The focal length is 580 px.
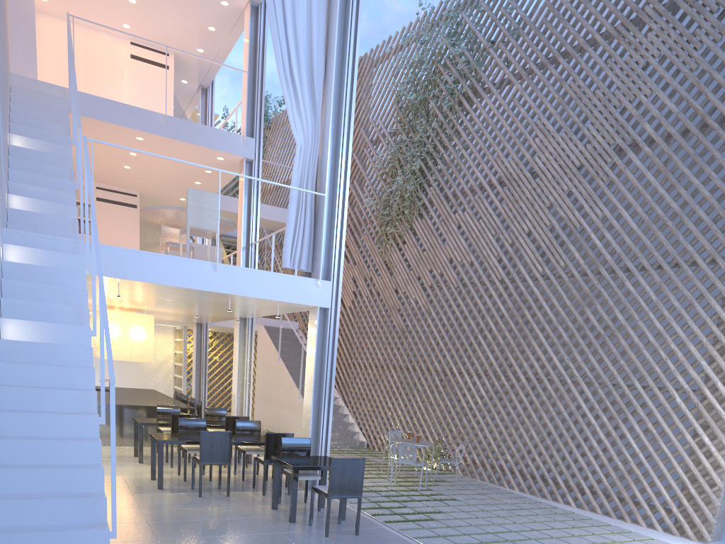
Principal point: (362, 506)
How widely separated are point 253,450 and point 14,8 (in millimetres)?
3782

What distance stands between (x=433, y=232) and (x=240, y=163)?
6.03ft

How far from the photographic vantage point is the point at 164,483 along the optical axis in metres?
3.91

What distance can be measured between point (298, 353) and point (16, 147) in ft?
12.8

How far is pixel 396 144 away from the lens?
591 centimetres

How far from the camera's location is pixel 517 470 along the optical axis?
15.7ft

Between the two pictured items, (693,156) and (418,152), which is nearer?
(693,156)

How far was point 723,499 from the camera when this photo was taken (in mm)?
3600

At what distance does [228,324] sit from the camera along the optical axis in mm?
7289

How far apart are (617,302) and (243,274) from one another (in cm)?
254

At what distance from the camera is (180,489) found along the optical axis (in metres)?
3.78

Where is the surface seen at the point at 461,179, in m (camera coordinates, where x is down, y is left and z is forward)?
(-2.87, -0.87, 5.11)

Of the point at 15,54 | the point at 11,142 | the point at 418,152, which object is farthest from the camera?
the point at 418,152

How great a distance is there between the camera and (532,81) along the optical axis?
4445 millimetres

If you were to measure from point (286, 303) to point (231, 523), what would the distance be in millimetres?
1571

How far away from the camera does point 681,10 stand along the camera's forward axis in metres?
4.65

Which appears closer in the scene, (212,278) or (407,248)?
(212,278)

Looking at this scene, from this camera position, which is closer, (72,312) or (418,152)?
(72,312)

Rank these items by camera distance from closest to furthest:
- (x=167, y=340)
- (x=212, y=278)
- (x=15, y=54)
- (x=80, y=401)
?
(x=80, y=401), (x=212, y=278), (x=15, y=54), (x=167, y=340)

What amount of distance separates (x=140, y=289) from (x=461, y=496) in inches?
102

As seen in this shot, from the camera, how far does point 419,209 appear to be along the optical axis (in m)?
5.68

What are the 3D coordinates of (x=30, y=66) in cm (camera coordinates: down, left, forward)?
(-337, 255, 447)

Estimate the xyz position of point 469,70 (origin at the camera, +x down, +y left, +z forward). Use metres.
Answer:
(-3.73, -0.91, 4.98)
